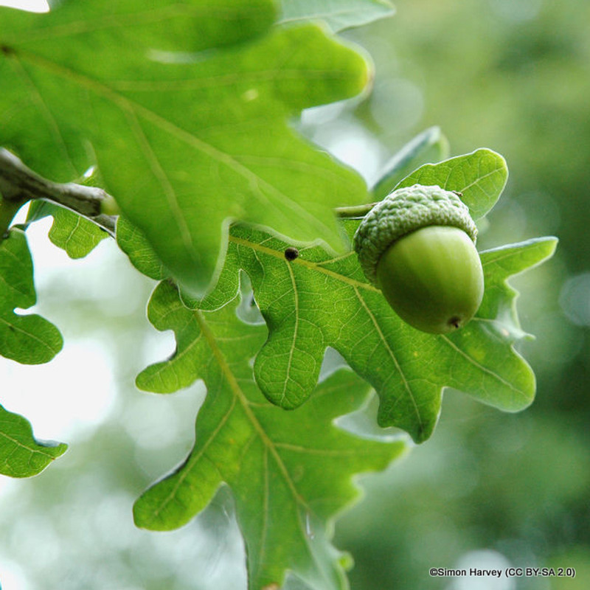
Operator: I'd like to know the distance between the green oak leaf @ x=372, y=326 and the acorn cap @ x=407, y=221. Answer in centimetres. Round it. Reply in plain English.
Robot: About 3 cm.
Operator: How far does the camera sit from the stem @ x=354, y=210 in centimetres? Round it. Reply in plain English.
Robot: Estimated at 18 cm.
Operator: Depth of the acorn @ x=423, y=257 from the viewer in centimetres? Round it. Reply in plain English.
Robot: 17 cm.
